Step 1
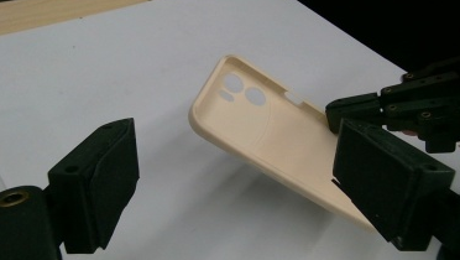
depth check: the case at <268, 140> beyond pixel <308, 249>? No
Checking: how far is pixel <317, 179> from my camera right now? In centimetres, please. I'd estimate 20.3 centimeters.
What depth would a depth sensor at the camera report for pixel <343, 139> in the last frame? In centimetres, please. Its depth is about 9.8 centimeters.
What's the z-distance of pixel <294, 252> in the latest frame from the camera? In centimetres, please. About 22.8 centimeters from the camera.
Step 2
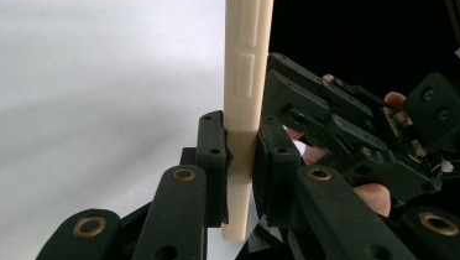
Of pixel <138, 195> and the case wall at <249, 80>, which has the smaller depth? The case wall at <249, 80> is nearer the lens.
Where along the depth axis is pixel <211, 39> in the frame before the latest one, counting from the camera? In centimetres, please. The camera is 38.7 centimeters from pixel <211, 39> in the frame before the latest one.
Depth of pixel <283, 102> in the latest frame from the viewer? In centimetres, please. Approximately 14.7 centimeters.
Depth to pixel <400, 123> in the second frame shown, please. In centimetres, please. It's about 18.8 centimeters away.
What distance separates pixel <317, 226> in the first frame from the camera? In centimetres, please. Looks like 24.9 centimeters.
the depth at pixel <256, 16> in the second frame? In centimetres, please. Estimated at 7.8 centimeters.
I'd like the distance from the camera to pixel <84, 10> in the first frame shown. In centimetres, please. It's about 38.4 centimeters away.
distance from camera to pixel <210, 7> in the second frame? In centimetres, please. 36.8 centimeters, roughly.
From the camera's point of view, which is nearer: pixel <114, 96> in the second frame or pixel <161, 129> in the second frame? That's pixel <114, 96> in the second frame.
